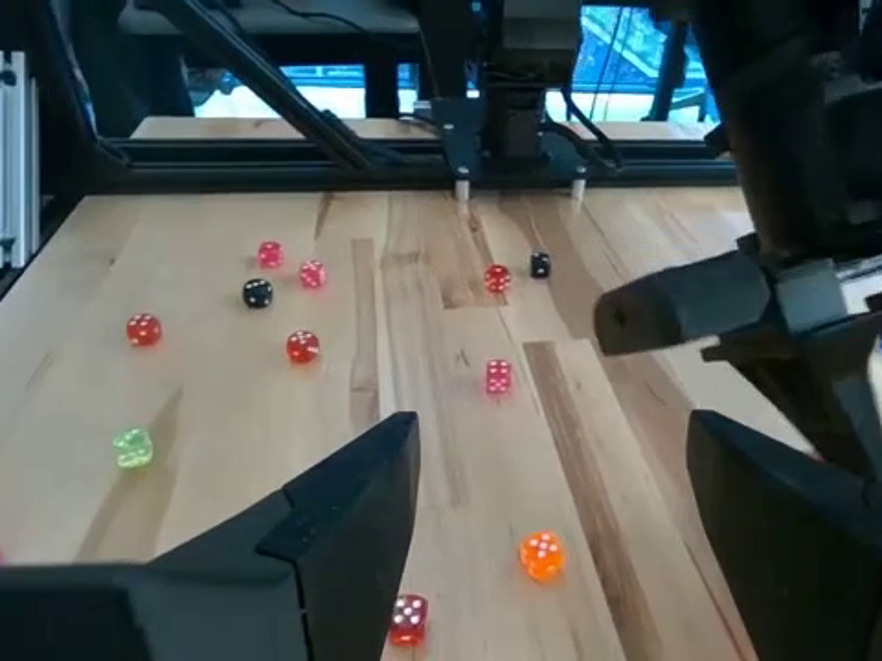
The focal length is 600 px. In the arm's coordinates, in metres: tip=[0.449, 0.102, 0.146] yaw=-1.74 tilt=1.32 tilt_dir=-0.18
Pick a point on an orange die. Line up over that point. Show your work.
Orange die: pixel (539, 555)
Spot straight below the gripper: below the image
Gap right in the image: about 0.006 m
Gap up in the image: about 0.068 m
Image right, in the arm's axes = (cos(yaw), sin(yaw)) = (cos(-1.74), sin(-1.74)) = (-0.168, -0.986)
Image up, in the arm's axes = (-sin(yaw), cos(yaw)) = (0.986, -0.168)
Move = gap right * image right + gap up * image up = 0.006 * (-0.168, -0.986) + 0.068 * (0.986, -0.168) = (0.066, -0.017) m
New position = tip + move = (0.449, 0.102) + (0.066, -0.017) = (0.515, 0.085) m
Length of the move = sqrt(0.066^2 + (-0.017)^2) = 0.068 m
Already lined up (within 0.02 m)? 0.068 >= 0.02, so no
